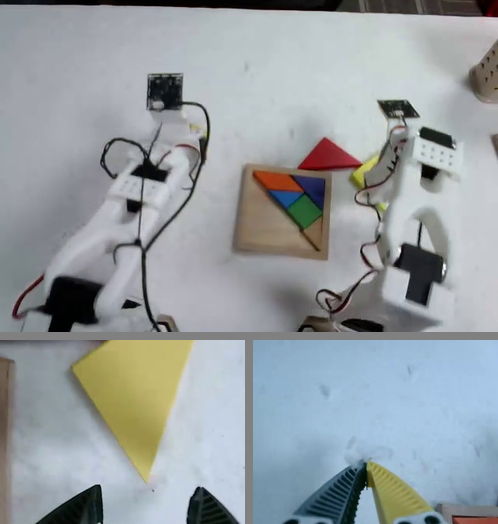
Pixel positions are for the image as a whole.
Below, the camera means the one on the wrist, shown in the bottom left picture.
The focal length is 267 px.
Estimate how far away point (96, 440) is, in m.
0.14
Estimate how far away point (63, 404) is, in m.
0.14
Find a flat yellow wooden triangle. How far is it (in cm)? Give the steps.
Pixel: (142, 384)
Edges: (73, 364), (175, 398)
Span in pixels = √((175 - 73)² + (398 - 364)²) = 108 px
Physical span ≈ 5.0 cm
Depth = focal length · physical span / span in pixels = 267 · 5.0 / 108 = 12.4 cm
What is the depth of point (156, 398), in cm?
12.8
